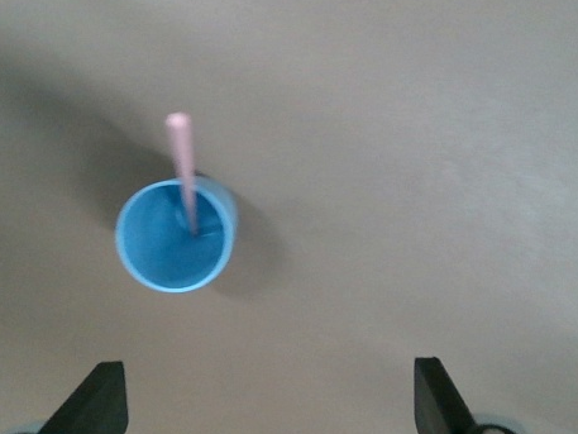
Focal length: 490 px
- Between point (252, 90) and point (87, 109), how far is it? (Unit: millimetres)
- 144 mm
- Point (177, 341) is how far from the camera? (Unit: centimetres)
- 47 cm
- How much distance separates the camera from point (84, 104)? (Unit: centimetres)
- 42 cm
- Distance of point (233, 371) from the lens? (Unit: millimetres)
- 469 mm
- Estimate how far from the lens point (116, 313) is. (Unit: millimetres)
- 461 mm
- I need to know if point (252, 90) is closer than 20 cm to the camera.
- no
